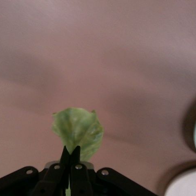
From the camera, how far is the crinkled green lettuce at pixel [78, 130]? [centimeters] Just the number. 15.8
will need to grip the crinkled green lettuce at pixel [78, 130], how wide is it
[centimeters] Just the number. 4.4
